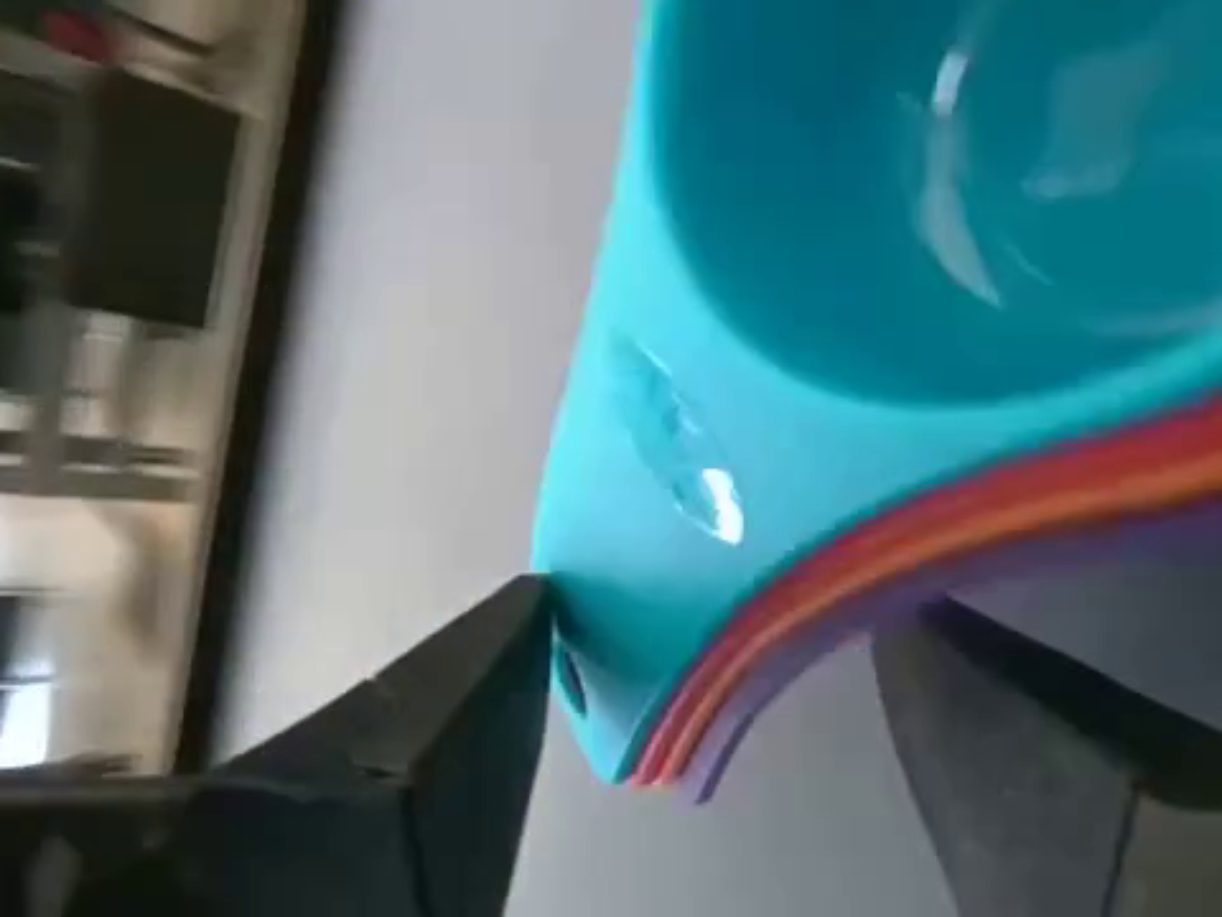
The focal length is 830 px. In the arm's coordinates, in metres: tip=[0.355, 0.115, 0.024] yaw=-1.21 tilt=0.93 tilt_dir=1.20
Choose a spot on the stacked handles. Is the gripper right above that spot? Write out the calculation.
Stacked handles: pixel (658, 727)
Where the gripper would land: (715, 610)
Offset right in the picture ≈ 0.003 m
Offset up in the picture ≈ -0.014 m
Picture right, in the arm's axes = (cos(yaw), sin(yaw)) = (cos(-1.21), sin(-1.21)) = (0.353, -0.936)
Picture up, in the arm's axes = (-sin(yaw), cos(yaw)) = (0.936, 0.353)
Move = offset right × picture right + offset up × picture up = 0.003 × (0.353, -0.936) + (-0.014) × (0.936, 0.353) = (-0.012, -0.008) m
New position = tip + move = (0.355, 0.115) + (-0.012, -0.008) = (0.343, 0.107) m
Distance to move = √((-0.012)² + (-0.008)²) = 0.014 m
Lined up (within 0.02 m)? 0.014 < 0.02, so yes
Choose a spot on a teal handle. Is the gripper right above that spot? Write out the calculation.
Teal handle: pixel (581, 668)
Where the gripper would land: (715, 610)
Offset right in the picture ≈ -0.008 m
Offset up in the picture ≈ -0.008 m
Picture right, in the arm's axes = (cos(yaw), sin(yaw)) = (cos(-1.21), sin(-1.21)) = (0.353, -0.936)
Picture up, in the arm's axes = (-sin(yaw), cos(yaw)) = (0.936, 0.353)
Move = offset right × picture right + offset up × picture up = -0.008 × (0.353, -0.936) + (-0.008) × (0.936, 0.353) = (-0.010, 0.005) m
New position = tip + move = (0.355, 0.115) + (-0.010, 0.005) = (0.345, 0.120) m
Distance to move = √((-0.010)² + 0.005²) = 0.011 m
Lined up (within 0.02 m)? 0.011 < 0.02, so yes
